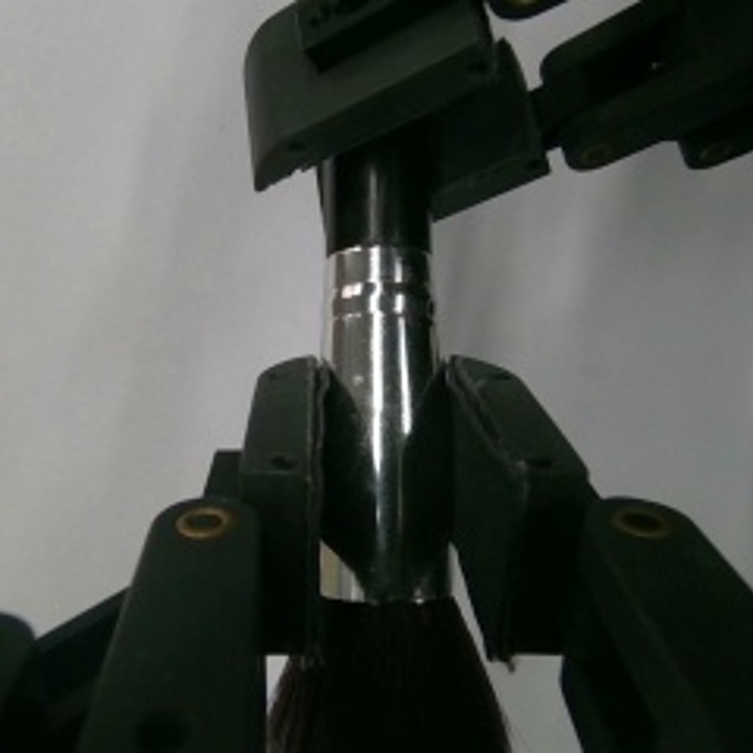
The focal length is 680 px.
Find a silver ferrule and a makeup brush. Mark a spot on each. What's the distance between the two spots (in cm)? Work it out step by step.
Silver ferrule: pixel (384, 519), depth ≈ 8.4 cm
Makeup brush: pixel (384, 691), depth ≈ 7.7 cm
Gap in the image plane ≈ 1.8 cm
Depth gap = 8.4 - 7.7 = 0.7 cm
Total distance = sqrt(gap in the image plane^2 + depth gap^2) = sqrt(1.8^2 + 0.7^2) = 1.9 cm
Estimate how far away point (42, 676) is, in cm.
6.1
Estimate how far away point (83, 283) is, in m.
0.213
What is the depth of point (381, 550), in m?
0.083
